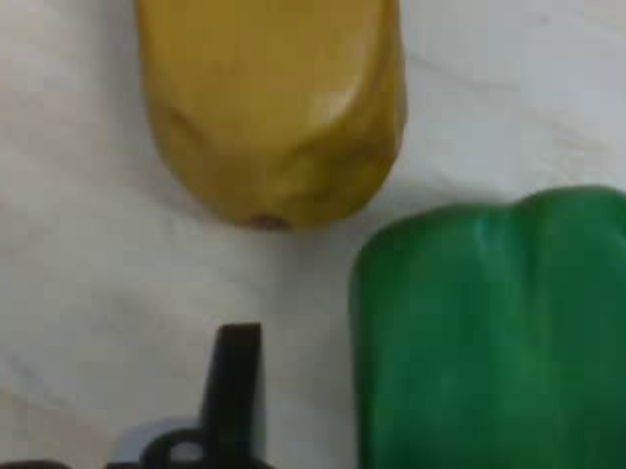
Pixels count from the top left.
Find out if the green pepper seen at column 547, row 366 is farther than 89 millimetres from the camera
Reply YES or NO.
YES
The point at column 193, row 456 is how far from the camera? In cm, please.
13.7
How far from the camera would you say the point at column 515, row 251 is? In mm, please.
193
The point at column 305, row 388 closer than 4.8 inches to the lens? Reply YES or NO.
NO
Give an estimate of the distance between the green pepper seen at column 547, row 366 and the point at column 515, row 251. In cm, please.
1.9
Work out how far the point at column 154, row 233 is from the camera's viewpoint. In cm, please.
24.1
